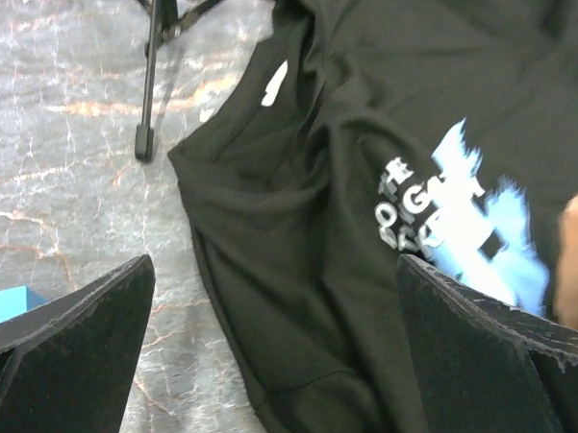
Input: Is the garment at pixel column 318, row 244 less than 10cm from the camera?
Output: no
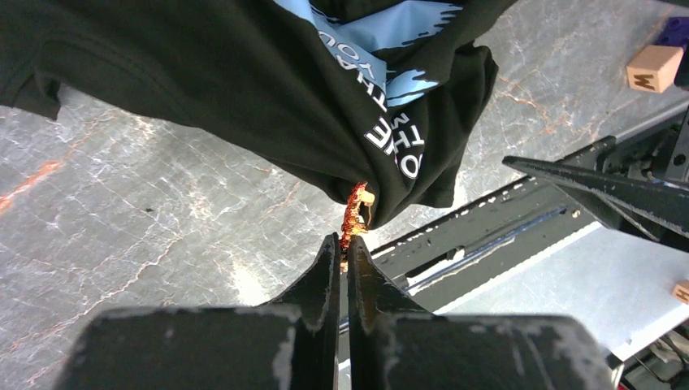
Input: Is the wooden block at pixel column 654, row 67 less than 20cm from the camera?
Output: no
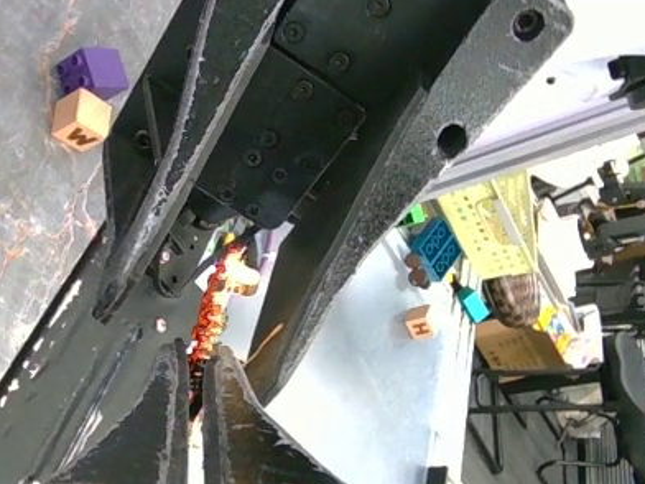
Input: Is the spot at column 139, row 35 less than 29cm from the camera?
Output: no
